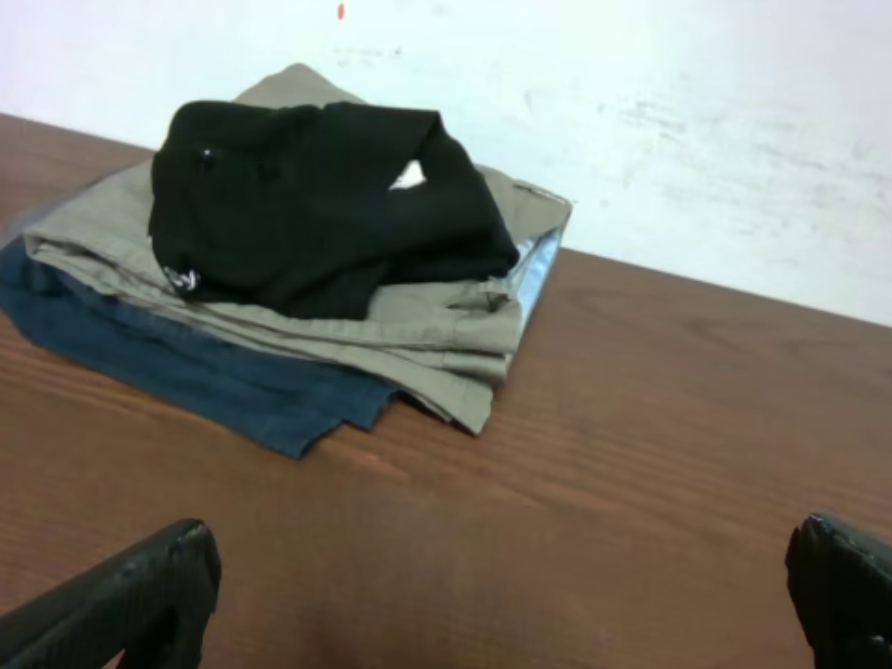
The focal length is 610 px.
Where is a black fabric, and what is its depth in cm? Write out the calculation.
Position in the image: (285, 229)
Edge pixels: (153, 210), (497, 210)
Span in pixels = 497 - 153 = 344 px
True span ≈ 20.1 cm
Distance = focal length * true span / span in pixels = 610 * 20.1 / 344 = 35.6 cm
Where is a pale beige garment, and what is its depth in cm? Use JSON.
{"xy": [437, 331], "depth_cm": 33.6}
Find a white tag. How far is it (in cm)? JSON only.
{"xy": [409, 179], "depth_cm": 41.4}
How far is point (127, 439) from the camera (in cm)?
29.8
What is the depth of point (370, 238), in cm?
34.0
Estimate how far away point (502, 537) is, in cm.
29.9
